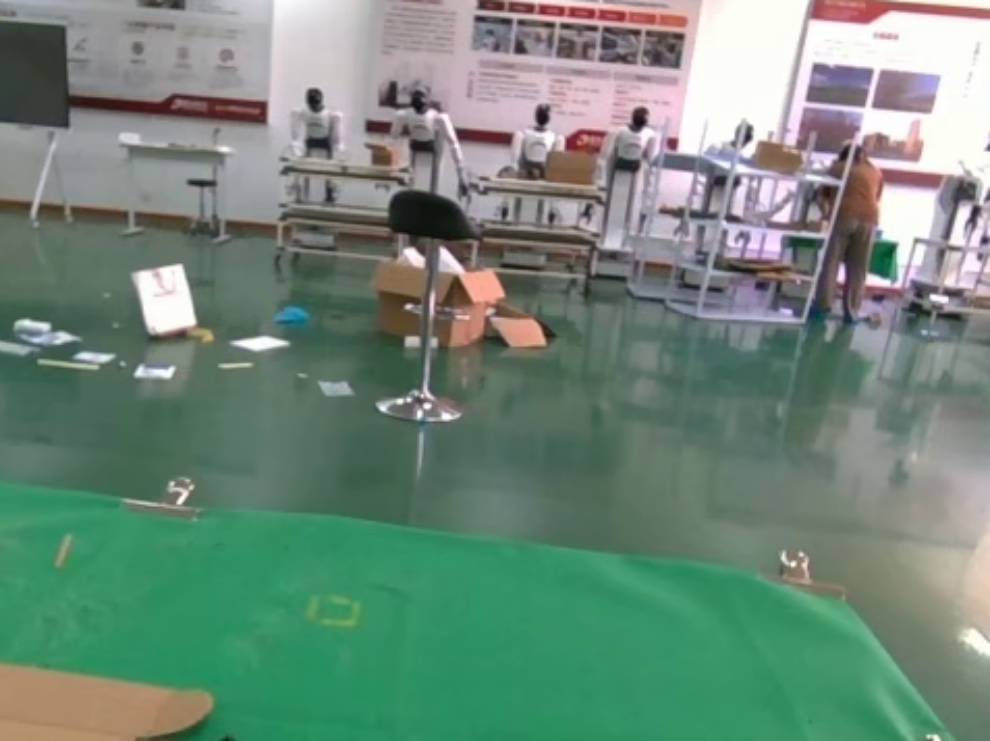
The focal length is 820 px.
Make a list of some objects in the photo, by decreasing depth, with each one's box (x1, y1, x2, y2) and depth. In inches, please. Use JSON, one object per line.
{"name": "white desk", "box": [118, 133, 235, 243], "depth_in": 233.6}
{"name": "brown cardboard box", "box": [546, 152, 598, 185], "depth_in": 230.6}
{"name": "white humanoid robot", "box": [291, 87, 345, 203], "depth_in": 229.5}
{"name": "white humanoid robot", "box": [500, 104, 565, 224], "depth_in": 229.0}
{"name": "white humanoid robot", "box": [390, 87, 469, 197], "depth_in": 227.5}
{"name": "white humanoid robot", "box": [598, 106, 658, 249], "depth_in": 226.7}
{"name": "white metal rack", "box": [629, 127, 851, 324], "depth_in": 221.3}
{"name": "brown cardboard box", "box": [753, 141, 803, 174], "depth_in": 202.2}
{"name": "brown cardboard box", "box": [372, 262, 504, 347], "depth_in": 172.0}
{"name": "white paper bag", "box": [133, 264, 197, 338], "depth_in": 162.1}
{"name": "black bar stool", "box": [376, 189, 479, 423], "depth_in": 117.4}

